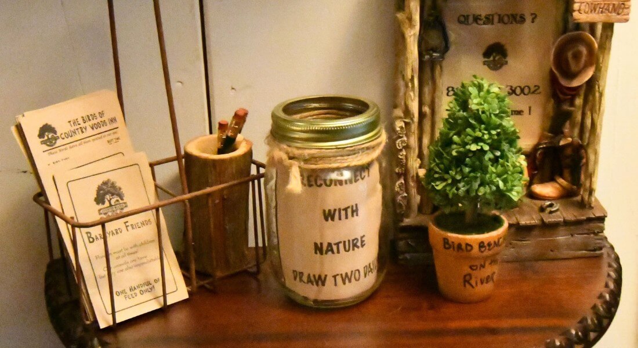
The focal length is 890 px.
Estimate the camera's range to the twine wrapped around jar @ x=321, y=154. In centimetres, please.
approx. 68.9 cm
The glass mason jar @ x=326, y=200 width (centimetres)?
approx. 9.3 cm
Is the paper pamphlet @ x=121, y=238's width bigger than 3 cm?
yes
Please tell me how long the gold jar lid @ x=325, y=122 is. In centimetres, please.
approx. 8.5 cm
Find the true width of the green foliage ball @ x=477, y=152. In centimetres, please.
approx. 7.4 cm
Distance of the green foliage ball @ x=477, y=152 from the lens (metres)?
approx. 0.696 m
